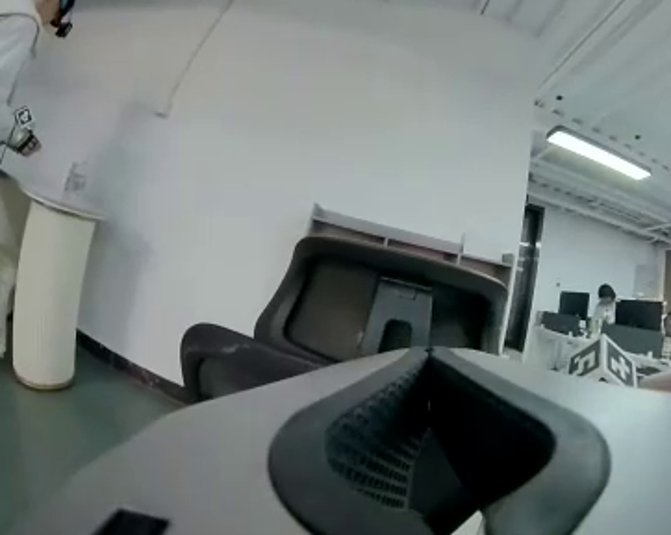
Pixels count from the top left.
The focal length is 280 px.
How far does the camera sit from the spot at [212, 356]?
33.9 cm
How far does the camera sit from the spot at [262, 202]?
129.5 cm
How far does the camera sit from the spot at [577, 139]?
143.3 cm
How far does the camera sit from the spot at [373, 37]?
123.6 cm
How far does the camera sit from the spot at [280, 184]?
128.5 cm
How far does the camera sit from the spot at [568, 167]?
235.5 cm
